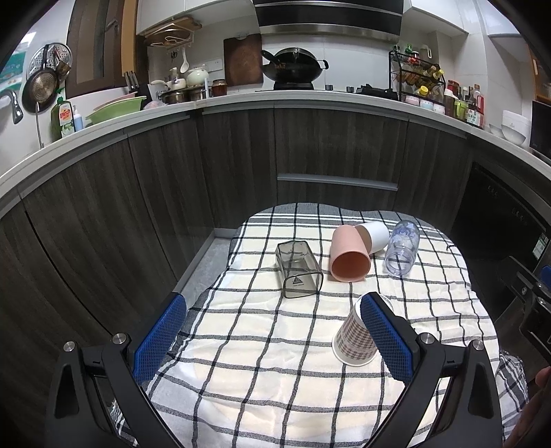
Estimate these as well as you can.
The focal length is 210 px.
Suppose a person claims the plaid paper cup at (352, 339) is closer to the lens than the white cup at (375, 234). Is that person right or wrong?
right

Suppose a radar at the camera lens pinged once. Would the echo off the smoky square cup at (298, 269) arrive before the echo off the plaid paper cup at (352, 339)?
no

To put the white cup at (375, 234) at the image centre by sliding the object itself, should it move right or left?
left

